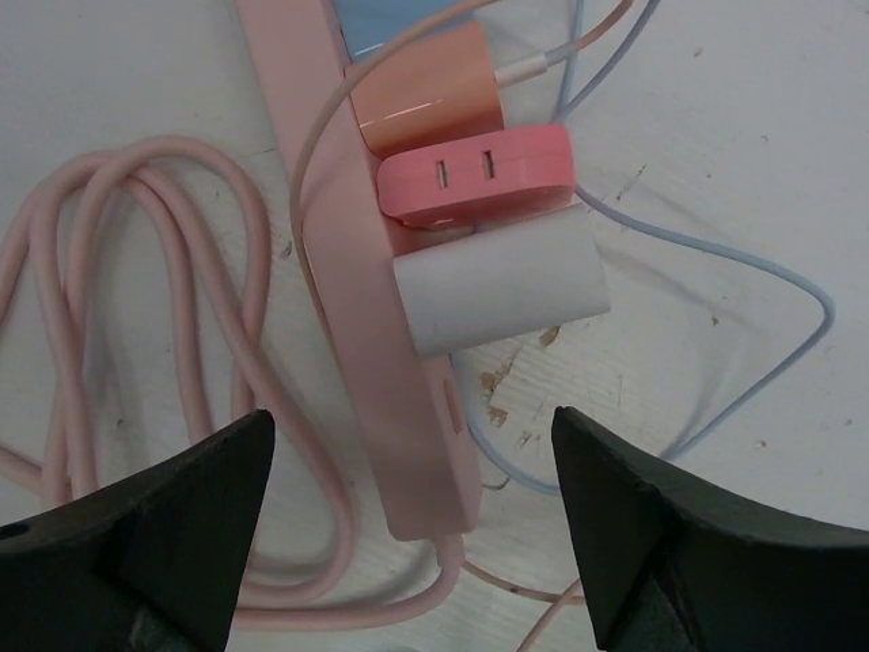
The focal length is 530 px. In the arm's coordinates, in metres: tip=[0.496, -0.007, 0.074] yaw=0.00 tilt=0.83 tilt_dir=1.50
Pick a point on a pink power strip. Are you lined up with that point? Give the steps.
Pink power strip: at (367, 299)
Spot straight below the gripper: (412, 410)
Error right in the picture ≈ -0.014 m
Error up in the picture ≈ 0.033 m
Picture right, in the arm's axes = (cos(yaw), sin(yaw)) = (cos(0.00), sin(0.00)) = (1.000, 0.000)
Picture up, in the arm's axes = (-sin(yaw), cos(yaw)) = (0.000, 1.000)
Move = error right * picture right + error up * picture up = -0.014 * (1.000, 0.000) + 0.033 * (0.000, 1.000) = (-0.014, 0.033) m
Target = tip + move = (0.496, -0.007) + (-0.014, 0.033) = (0.482, 0.026) m
Length of the move = sqrt((-0.014)^2 + 0.033^2) = 0.036 m
Lined up (within 0.02 m)? 0.036 >= 0.02, so no
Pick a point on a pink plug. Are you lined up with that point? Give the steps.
Pink plug: at (475, 177)
Spot straight below the gripper: (412, 410)
Error right in the picture ≈ 0.015 m
Error up in the picture ≈ 0.065 m
Picture right, in the arm's axes = (cos(yaw), sin(yaw)) = (cos(0.00), sin(0.00)) = (1.000, 0.000)
Picture up, in the arm's axes = (-sin(yaw), cos(yaw)) = (0.000, 1.000)
Move = error right * picture right + error up * picture up = 0.015 * (1.000, 0.000) + 0.065 * (0.000, 1.000) = (0.015, 0.065) m
Target = tip + move = (0.496, -0.007) + (0.015, 0.065) = (0.511, 0.058) m
Length of the move = sqrt(0.015^2 + 0.065^2) = 0.067 m
Lined up (within 0.02 m)? 0.067 >= 0.02, so no
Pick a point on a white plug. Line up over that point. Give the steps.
White plug: at (503, 285)
Spot straight below the gripper: (412, 410)
Error right in the picture ≈ 0.024 m
Error up in the picture ≈ 0.037 m
Picture right, in the arm's axes = (cos(yaw), sin(yaw)) = (cos(0.00), sin(0.00)) = (1.000, 0.000)
Picture up, in the arm's axes = (-sin(yaw), cos(yaw)) = (0.000, 1.000)
Move = error right * picture right + error up * picture up = 0.024 * (1.000, 0.000) + 0.037 * (0.000, 1.000) = (0.024, 0.037) m
Target = tip + move = (0.496, -0.007) + (0.024, 0.037) = (0.520, 0.030) m
Length of the move = sqrt(0.024^2 + 0.037^2) = 0.044 m
Lined up before moving (within 0.02 m)? 0.044 >= 0.02, so no
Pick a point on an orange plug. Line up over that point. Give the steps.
Orange plug: at (421, 88)
Spot straight below the gripper: (412, 410)
Error right in the picture ≈ 0.002 m
Error up in the picture ≈ 0.093 m
Picture right, in the arm's axes = (cos(yaw), sin(yaw)) = (cos(0.00), sin(0.00)) = (1.000, 0.000)
Picture up, in the arm's axes = (-sin(yaw), cos(yaw)) = (0.000, 1.000)
Move = error right * picture right + error up * picture up = 0.002 * (1.000, 0.000) + 0.093 * (0.000, 1.000) = (0.002, 0.093) m
Target = tip + move = (0.496, -0.007) + (0.002, 0.093) = (0.498, 0.086) m
Length of the move = sqrt(0.002^2 + 0.093^2) = 0.093 m
Lined up before moving (within 0.02 m)? 0.093 >= 0.02, so no
